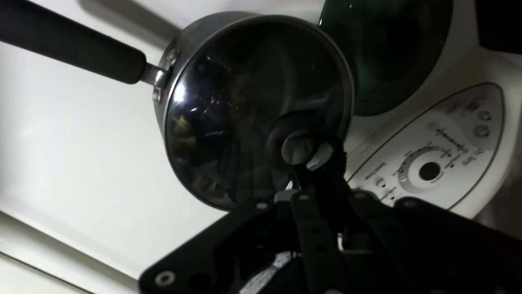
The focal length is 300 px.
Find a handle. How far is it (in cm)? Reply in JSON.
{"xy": [37, 30], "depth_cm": 17.6}
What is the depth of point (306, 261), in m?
0.082
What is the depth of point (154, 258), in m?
0.442
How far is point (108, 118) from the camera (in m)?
0.333
